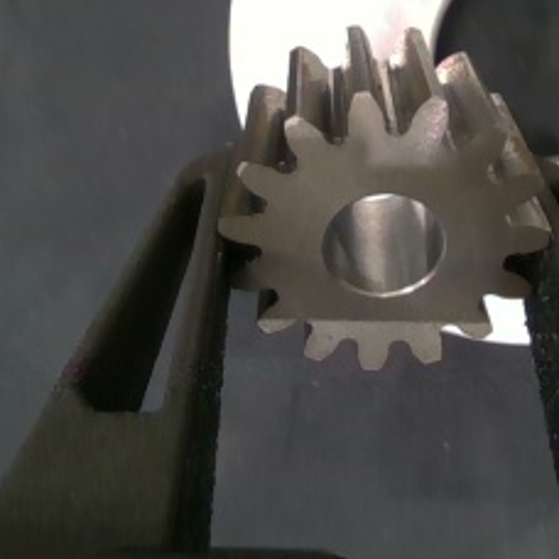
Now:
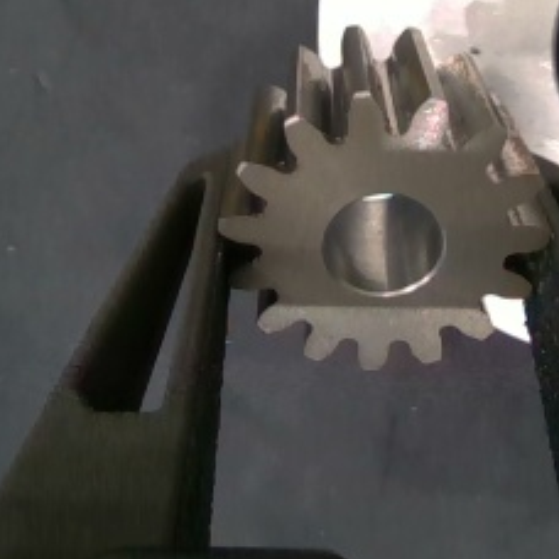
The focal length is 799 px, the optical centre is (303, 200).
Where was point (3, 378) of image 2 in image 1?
out of view
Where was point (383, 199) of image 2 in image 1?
moved
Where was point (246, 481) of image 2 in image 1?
hidden
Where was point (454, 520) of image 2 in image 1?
[352, 491]
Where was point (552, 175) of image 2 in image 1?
on the gripper
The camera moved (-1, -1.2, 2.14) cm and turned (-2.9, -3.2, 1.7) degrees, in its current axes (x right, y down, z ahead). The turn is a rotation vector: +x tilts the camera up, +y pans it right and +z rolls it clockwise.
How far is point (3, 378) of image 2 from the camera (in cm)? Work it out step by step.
Match in image 1: out of view, so can't triangulate
Estimated depth ≈ 19.3 cm
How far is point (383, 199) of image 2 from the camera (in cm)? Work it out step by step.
Match in image 1: it moved, so can't triangulate
Estimated depth ≈ 10.8 cm
